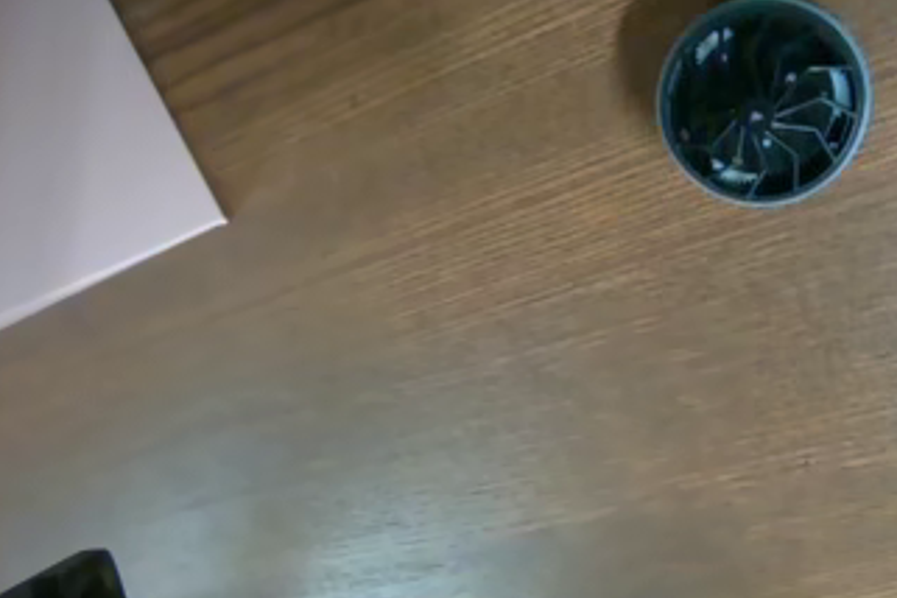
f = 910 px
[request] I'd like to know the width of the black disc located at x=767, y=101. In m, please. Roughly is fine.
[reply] 0.05 m.
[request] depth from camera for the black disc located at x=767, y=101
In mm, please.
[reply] 226 mm.
